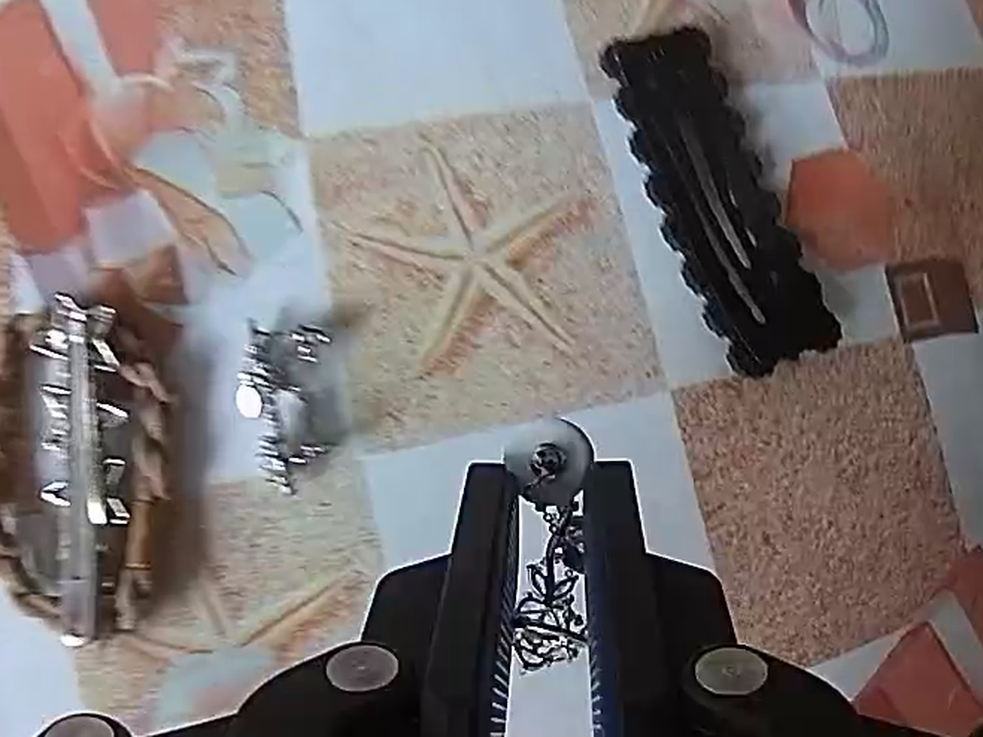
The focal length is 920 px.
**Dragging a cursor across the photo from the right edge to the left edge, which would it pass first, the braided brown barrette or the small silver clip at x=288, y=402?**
the small silver clip

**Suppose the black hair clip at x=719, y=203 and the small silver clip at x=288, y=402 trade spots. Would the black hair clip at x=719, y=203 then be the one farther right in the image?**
no

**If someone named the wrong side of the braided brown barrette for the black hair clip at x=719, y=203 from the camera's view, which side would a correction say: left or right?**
right

